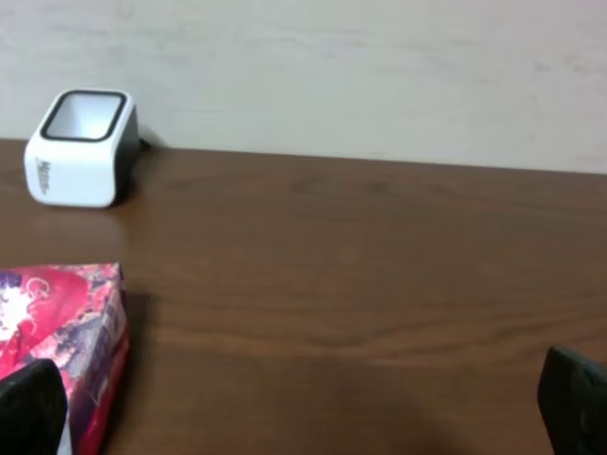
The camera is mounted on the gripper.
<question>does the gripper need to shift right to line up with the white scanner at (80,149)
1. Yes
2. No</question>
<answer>2</answer>
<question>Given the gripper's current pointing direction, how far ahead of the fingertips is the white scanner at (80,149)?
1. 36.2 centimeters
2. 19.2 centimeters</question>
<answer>1</answer>
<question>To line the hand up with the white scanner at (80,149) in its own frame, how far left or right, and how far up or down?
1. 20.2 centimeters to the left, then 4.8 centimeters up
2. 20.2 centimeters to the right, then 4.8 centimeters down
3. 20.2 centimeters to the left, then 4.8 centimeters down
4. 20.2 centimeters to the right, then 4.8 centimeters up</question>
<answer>3</answer>
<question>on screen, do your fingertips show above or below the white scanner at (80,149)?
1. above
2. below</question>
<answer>2</answer>
